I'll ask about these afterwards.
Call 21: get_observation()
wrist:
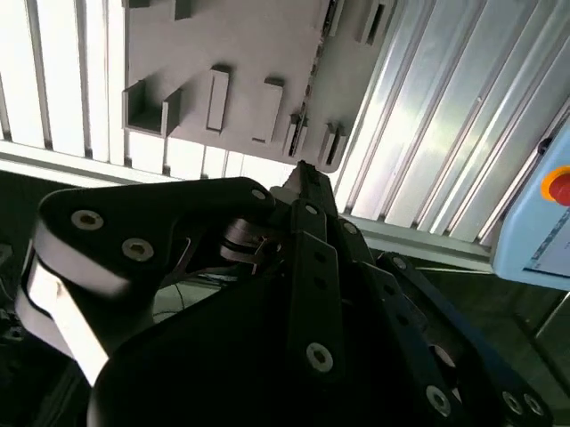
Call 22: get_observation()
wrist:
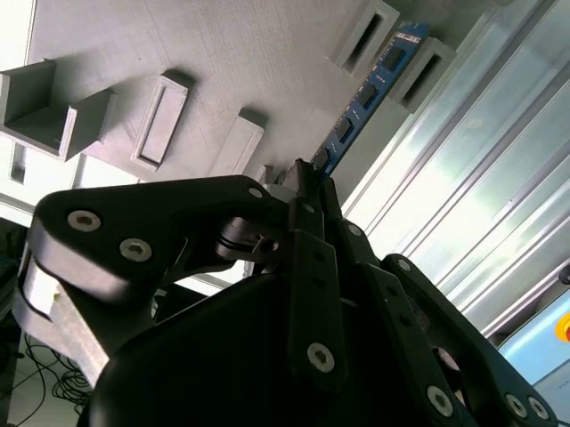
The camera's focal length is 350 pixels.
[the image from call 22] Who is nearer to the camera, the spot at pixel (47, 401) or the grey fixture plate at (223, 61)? grey fixture plate at (223, 61)
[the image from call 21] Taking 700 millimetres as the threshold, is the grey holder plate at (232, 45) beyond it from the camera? No
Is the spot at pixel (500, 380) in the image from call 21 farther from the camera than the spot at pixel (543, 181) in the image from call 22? No
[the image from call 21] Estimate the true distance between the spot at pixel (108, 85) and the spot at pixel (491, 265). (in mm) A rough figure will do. 444
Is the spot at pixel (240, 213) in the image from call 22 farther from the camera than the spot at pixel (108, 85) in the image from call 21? No
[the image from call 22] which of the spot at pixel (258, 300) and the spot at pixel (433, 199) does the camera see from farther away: spot at pixel (433, 199)
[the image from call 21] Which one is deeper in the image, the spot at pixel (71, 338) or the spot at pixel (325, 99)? spot at pixel (325, 99)
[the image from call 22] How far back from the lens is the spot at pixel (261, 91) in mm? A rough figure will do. 205
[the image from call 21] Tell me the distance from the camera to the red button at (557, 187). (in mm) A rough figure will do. 317
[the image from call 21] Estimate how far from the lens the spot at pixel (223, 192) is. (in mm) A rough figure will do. 108
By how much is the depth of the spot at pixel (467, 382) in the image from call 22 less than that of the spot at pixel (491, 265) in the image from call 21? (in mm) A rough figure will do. 310
